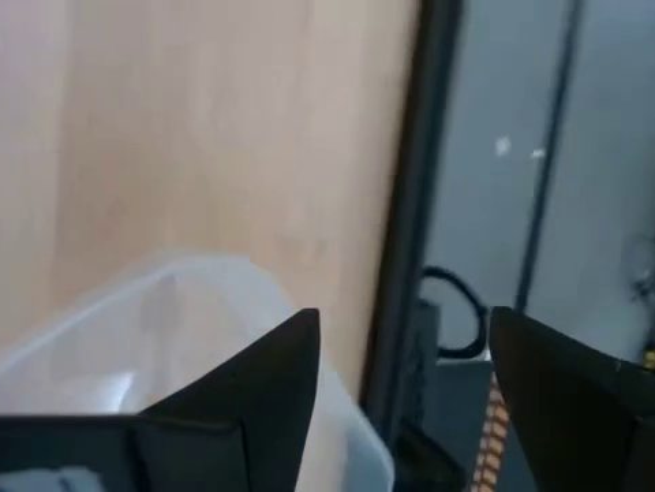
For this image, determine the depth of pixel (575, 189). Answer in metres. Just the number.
1.556
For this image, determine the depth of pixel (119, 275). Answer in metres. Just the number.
0.195
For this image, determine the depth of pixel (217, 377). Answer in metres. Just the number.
0.069
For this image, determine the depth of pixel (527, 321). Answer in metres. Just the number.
0.092
